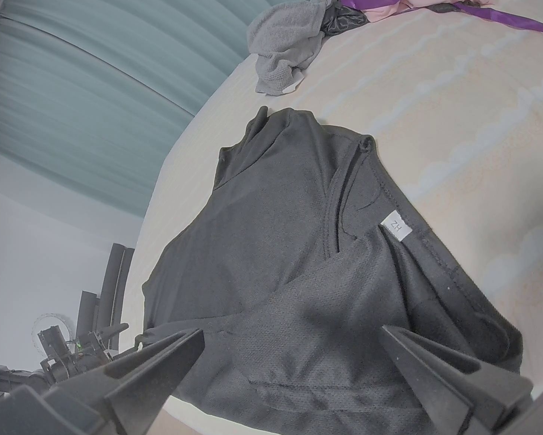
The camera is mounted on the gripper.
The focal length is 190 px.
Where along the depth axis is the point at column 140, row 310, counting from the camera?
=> about 19.5 inches
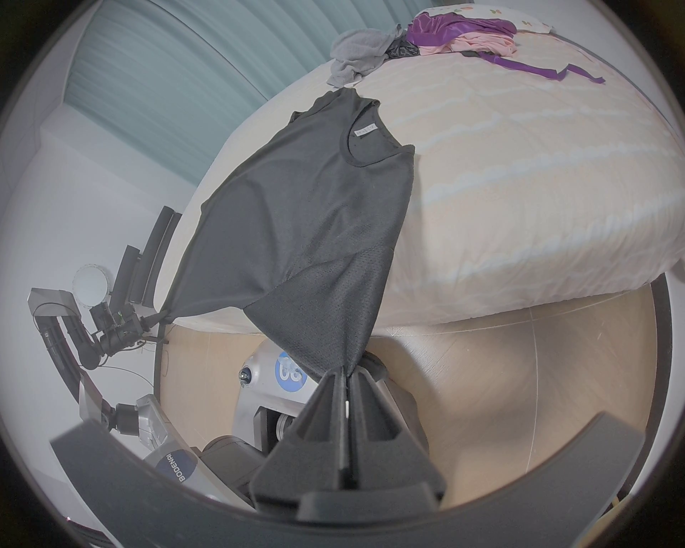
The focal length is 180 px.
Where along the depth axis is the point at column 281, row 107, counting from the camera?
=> about 22.9 inches
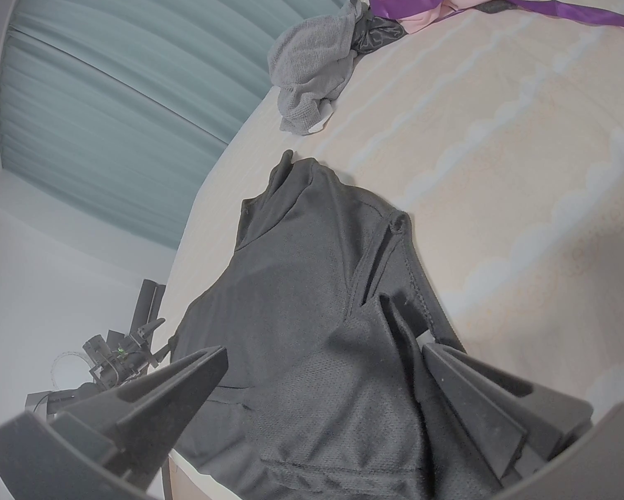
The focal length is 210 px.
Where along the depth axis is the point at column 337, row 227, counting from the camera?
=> about 6.5 inches
